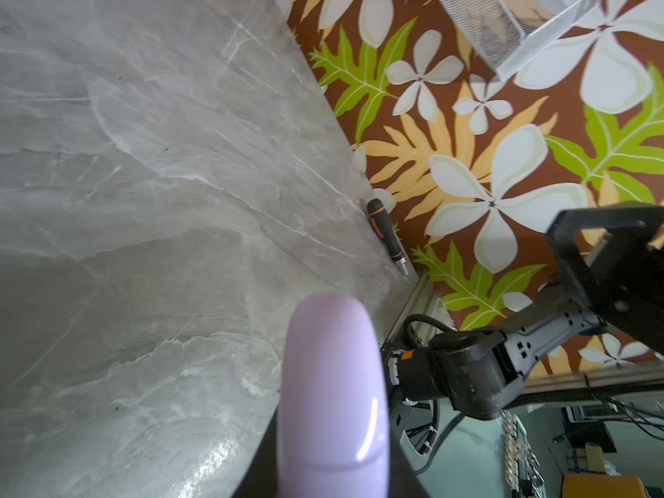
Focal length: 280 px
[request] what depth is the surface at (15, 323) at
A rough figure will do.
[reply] 16 centimeters
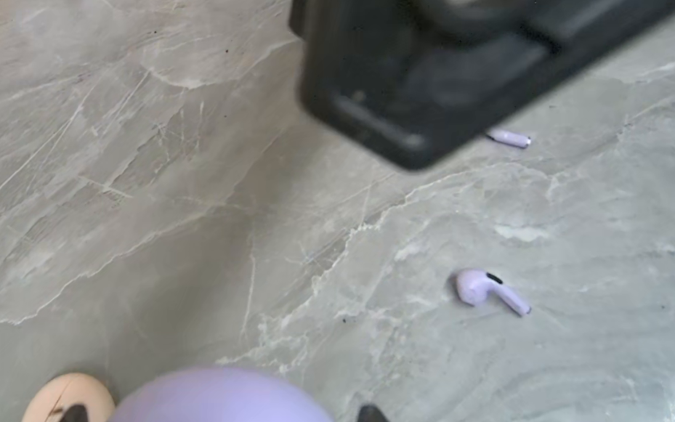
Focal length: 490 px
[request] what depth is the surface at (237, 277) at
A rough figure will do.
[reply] 28 centimeters
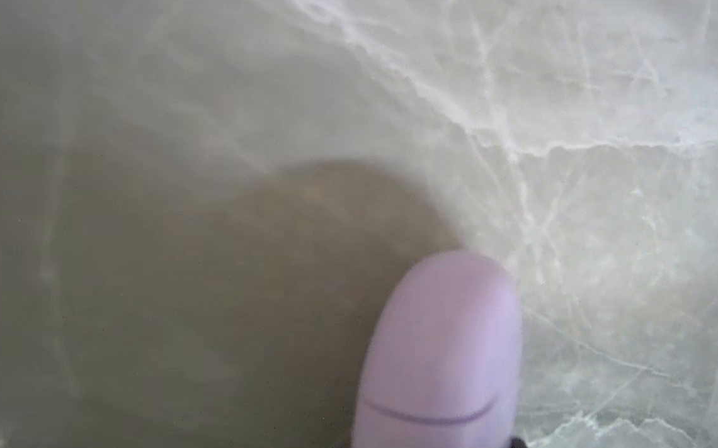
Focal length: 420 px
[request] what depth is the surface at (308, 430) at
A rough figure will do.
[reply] 9 centimeters
